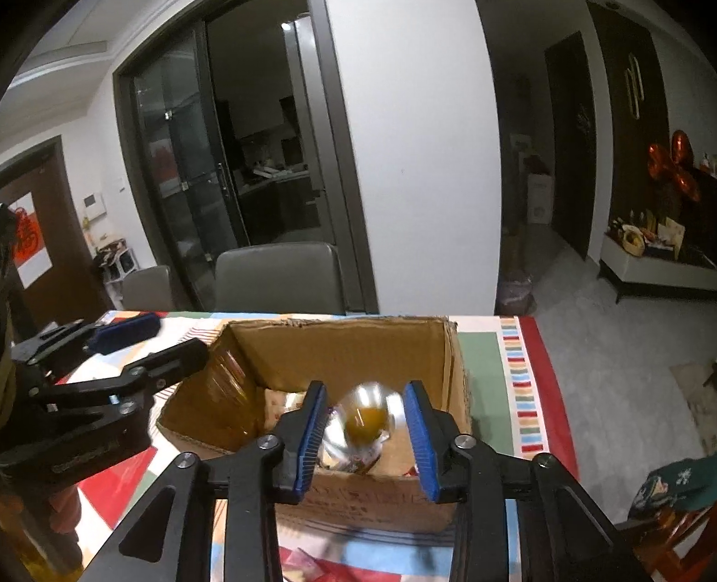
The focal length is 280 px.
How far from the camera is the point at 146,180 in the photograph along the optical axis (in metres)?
1.465

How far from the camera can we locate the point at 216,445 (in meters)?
0.232

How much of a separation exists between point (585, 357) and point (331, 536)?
5.060 feet

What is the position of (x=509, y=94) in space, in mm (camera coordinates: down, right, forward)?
(-2360, 1729, 2380)

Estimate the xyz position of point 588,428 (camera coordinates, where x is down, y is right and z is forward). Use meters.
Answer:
(0.560, 0.976, 0.794)

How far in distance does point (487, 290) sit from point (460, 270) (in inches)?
6.99

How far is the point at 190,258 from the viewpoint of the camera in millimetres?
1767

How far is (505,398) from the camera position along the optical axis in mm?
310

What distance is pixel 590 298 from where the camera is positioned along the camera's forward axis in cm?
150.5

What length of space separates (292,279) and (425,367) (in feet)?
1.398

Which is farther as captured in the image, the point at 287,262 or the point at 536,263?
the point at 536,263

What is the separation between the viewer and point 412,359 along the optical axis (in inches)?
10.44

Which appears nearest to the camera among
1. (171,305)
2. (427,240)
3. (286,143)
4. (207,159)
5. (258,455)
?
(258,455)

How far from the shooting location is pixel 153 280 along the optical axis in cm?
75.6

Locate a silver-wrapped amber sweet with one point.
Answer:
(368, 417)

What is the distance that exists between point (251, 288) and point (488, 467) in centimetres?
67.1

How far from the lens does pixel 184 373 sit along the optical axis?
123mm

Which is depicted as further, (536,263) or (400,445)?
(536,263)
